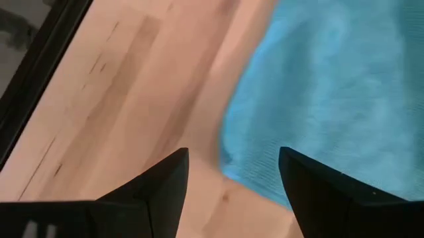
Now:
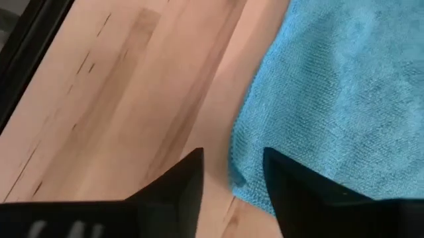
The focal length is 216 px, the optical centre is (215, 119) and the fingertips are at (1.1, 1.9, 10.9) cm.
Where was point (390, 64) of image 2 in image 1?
[362, 64]
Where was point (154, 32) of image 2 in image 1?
[157, 37]
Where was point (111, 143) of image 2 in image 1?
[119, 133]
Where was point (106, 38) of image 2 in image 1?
[114, 42]
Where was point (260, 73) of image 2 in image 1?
[248, 71]
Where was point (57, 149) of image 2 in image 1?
[74, 138]
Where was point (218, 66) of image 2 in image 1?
[211, 66]
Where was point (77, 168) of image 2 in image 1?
[90, 154]
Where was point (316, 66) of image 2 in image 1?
[296, 66]
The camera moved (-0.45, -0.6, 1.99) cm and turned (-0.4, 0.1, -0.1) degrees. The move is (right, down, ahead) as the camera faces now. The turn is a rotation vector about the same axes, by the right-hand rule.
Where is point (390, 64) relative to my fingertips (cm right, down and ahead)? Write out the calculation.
Same point in image 1: (362, 64)
Lens distortion: small
Corrected for the turn = (362, 64) rotated by (0.4, -0.1, 0.1) degrees = (362, 63)
Disparity in x = 362 - 390 = -28 px
Pixels from centre = 362 - 215 = 147 px
Depth = (focal length · move right - pixels from centre · move ahead) / disparity = (216 · (-0.45) - 147 · 1.99) / (-28) = (-97.2 - 292.53) / (-28) = -389.73 / (-28) = 13.9 cm
Right of the camera ≈ 11.4 cm
Down from the camera ≈ -3.6 cm
From the fingertips = (right, down, depth) - fingertips = (11.4, -3.6, 13.9) - (1.1, 1.9, 10.9) = (10.3, -5.5, 3.0) cm
Would the fingertips close on that exact spot? no
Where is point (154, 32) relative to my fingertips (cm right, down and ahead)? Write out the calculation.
Same point in image 1: (157, 37)
Lens distortion: small
Corrected for the turn = (157, 37) rotated by (0.4, -0.1, 0.1) degrees = (157, 35)
Disparity in x = 157 - 154 = 3 px, too small to triangulate
Estimated depth ≈ 12.5 cm
Right of the camera = (x - centre x) · depth / focal length = (154 - 215) · 12.5 / 216 = -3.5 cm
Down from the camera = (y - centre y) · depth / focal length = (32 - 119) · 12.5 / 216 = -5.0 cm
From the fingertips = (right, down, depth) - fingertips = (-3.5, -5.0, 12.5) - (1.1, 1.9, 10.9) = (-4.6, -6.9, 1.6) cm
Would the fingertips close on that exact spot? no
